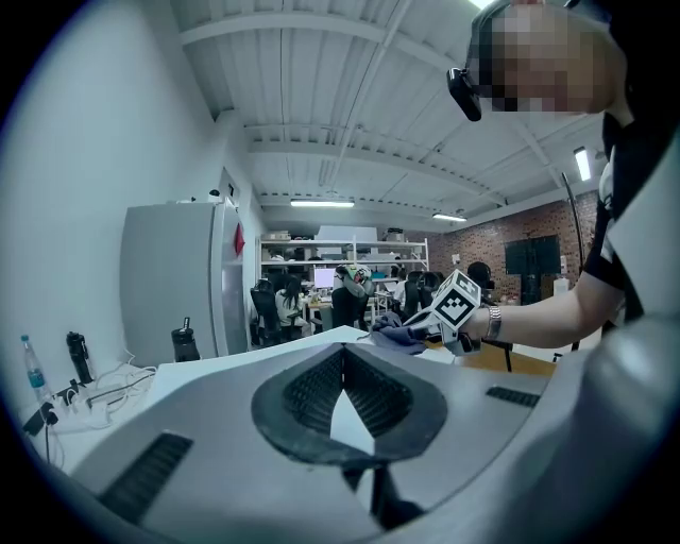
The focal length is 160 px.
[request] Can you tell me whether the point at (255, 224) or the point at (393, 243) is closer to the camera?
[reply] The point at (255, 224)
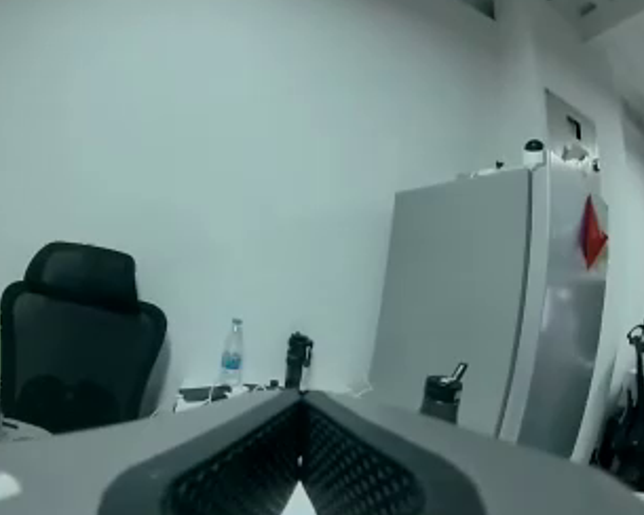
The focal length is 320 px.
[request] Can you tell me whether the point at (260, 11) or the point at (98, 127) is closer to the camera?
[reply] The point at (98, 127)
